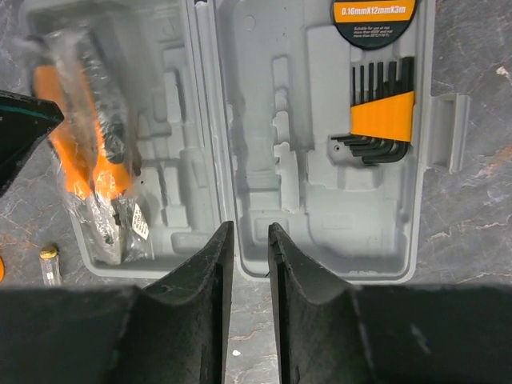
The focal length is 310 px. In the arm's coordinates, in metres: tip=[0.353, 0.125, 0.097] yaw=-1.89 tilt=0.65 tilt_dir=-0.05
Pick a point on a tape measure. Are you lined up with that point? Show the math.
Tape measure: at (370, 24)
Spot straight below the gripper: (273, 188)
Gap right in the image ~ 0.058 m
Gap up in the image ~ 0.103 m
Image right, in the arm's axes = (cos(yaw), sin(yaw)) = (cos(-1.89), sin(-1.89)) = (-0.314, -0.949)
Image up, in the arm's axes = (-sin(yaw), cos(yaw)) = (0.949, -0.314)
Move = gap right * image right + gap up * image up = 0.058 * (-0.314, -0.949) + 0.103 * (0.949, -0.314) = (0.080, -0.087) m
Goal = tip + move = (0.353, 0.125) + (0.080, -0.087) = (0.433, 0.038) m
Length of the move = sqrt(0.080**2 + (-0.087)**2) = 0.118 m
Lined up (within 0.02 m)? 0.118 >= 0.02, so no
